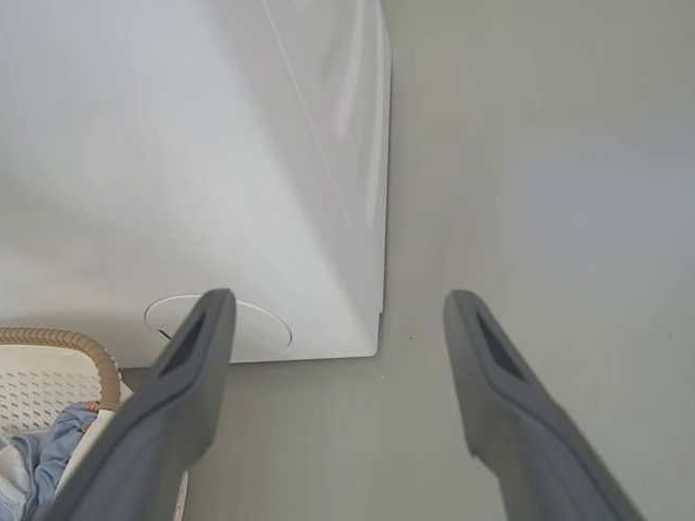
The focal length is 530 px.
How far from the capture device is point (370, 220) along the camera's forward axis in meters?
0.411

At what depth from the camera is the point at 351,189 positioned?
0.360 metres

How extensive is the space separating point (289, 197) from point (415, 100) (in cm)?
37.4

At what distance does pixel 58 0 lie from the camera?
6.81 inches

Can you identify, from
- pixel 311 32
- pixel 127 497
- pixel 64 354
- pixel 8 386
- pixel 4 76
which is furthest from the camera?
pixel 8 386

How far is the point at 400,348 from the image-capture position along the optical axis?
42.4cm

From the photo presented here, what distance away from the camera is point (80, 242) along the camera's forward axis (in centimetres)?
29.8

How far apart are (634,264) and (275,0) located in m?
0.330

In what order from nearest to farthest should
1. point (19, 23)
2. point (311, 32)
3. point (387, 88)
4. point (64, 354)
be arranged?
point (19, 23), point (311, 32), point (64, 354), point (387, 88)

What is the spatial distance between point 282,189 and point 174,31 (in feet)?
0.294

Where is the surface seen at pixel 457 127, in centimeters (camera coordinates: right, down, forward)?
(11.4, -13.8, 54.0)

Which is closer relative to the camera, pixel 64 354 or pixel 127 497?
pixel 127 497

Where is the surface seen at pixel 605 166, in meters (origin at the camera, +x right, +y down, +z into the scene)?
(0.226, -0.083, 0.466)

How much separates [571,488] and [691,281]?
394mm

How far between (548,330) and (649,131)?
0.219 m

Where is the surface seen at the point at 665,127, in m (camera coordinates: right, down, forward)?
(0.284, -0.119, 0.471)

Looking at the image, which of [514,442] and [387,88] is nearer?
[514,442]

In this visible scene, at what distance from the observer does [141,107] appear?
0.212 meters

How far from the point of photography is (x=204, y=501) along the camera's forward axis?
0.401 meters

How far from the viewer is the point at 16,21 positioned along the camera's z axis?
181 mm

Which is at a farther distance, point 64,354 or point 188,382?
point 64,354

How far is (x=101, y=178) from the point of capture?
0.821ft

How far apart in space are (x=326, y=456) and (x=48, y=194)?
0.856ft
